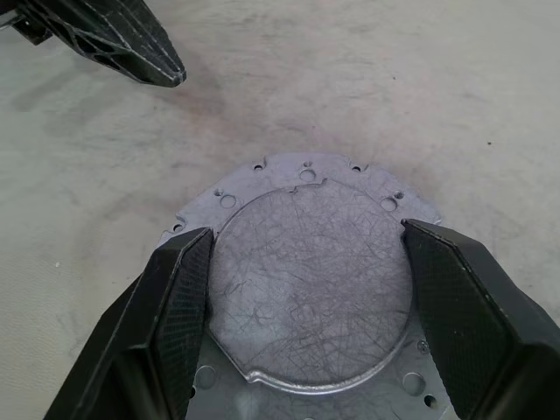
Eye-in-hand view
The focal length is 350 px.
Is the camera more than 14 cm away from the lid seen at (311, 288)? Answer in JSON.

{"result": false}

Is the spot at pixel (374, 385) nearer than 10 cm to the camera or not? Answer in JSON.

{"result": true}

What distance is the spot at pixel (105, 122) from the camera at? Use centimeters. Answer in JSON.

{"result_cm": 14.7}

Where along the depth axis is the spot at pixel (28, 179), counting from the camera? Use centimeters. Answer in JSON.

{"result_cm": 13.3}

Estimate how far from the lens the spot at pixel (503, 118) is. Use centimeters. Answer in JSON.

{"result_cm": 15.1}

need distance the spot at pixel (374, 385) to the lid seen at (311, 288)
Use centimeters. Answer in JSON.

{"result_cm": 2.8}

